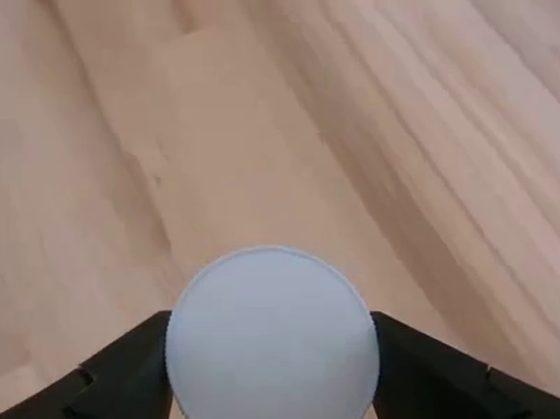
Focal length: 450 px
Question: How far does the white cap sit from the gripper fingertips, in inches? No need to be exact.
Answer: about 1 in

